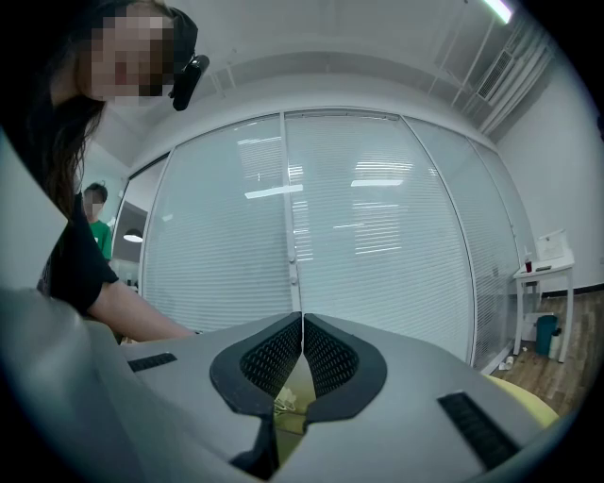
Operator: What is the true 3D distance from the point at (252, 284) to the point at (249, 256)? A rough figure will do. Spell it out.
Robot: Fourteen centimetres
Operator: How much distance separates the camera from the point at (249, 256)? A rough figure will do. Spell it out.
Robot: Sixty-eight centimetres
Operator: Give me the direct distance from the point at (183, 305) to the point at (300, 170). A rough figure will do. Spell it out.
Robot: One hundred two centimetres
